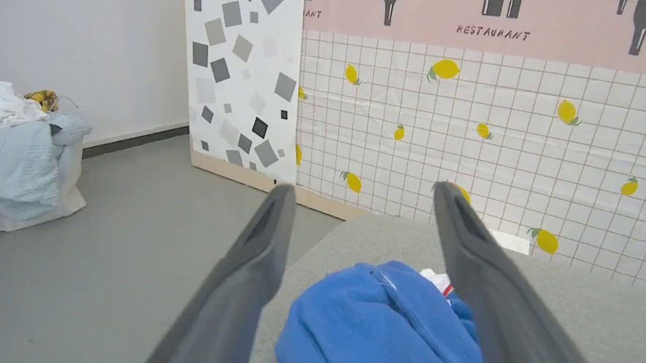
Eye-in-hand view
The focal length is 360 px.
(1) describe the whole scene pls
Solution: A gripper's two dark fingers frame a crumpled blue cloth on a grey surface. Behind it are a panel with grey squares and a grid-patterned one with lemons and a pink strip on top. On the left, a pile of light fabric sits on a grey floor by a pale wall.
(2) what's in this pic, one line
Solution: Two dark gripper fingers reach over a bunched-up blue cloth on a grey surface, with patterned panels behind it.
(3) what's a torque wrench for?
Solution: It tightens a fastener to a set torque so it's neither too loose nor overtightened.
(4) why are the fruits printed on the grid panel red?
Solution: They aren't red, they're yellow lemons.
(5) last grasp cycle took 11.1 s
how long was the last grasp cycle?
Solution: 11.1 s
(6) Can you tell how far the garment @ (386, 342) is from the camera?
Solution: 0.266 metres
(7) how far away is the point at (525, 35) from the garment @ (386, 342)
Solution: 0.796 metres
